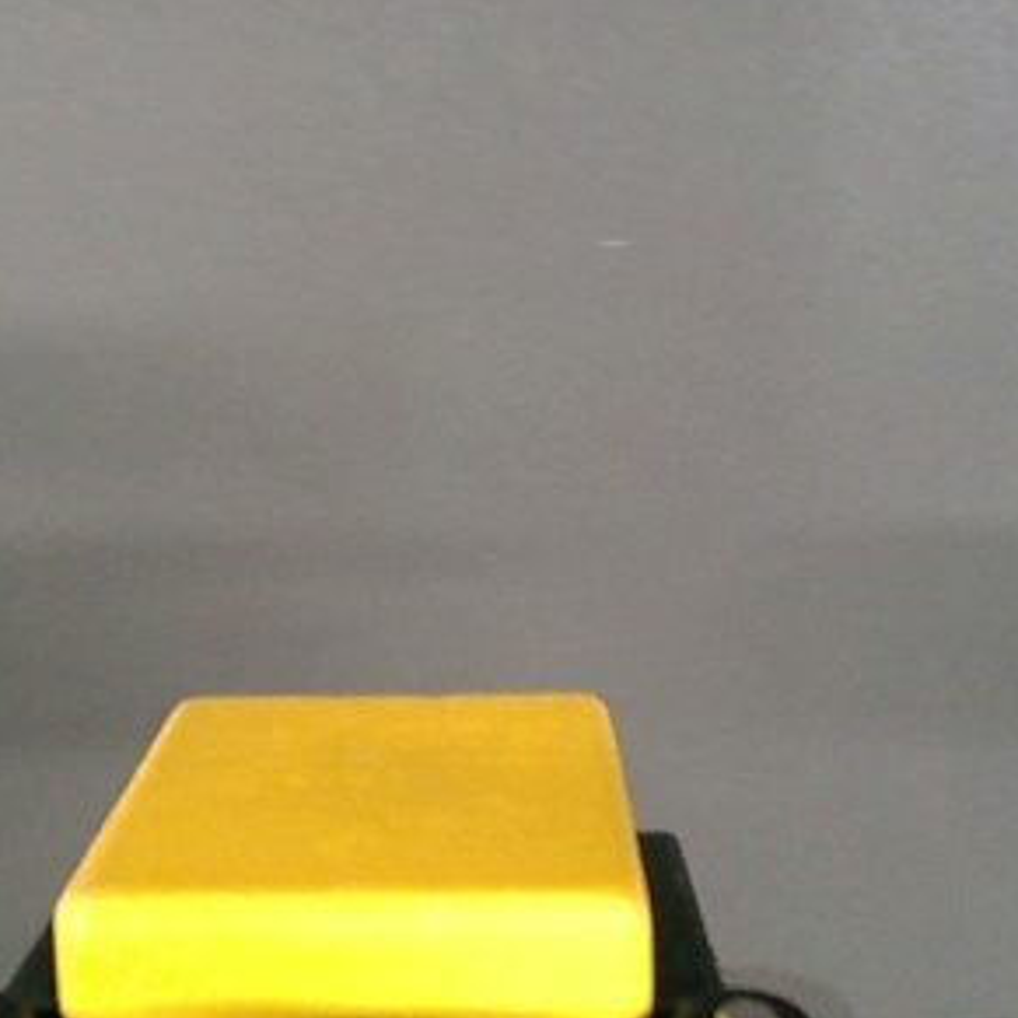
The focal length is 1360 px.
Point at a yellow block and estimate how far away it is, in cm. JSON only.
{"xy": [351, 928], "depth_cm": 10.7}
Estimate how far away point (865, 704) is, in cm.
36.8
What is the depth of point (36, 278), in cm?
33.7
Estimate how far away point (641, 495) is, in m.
0.351
